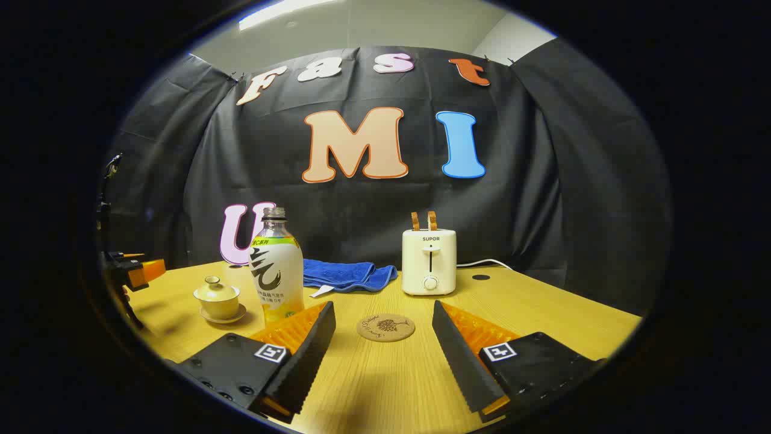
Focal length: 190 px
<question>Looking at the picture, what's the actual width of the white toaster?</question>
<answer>121 millimetres.</answer>
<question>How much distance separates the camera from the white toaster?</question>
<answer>397 millimetres.</answer>
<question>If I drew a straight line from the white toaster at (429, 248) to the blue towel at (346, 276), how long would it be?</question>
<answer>278 millimetres.</answer>
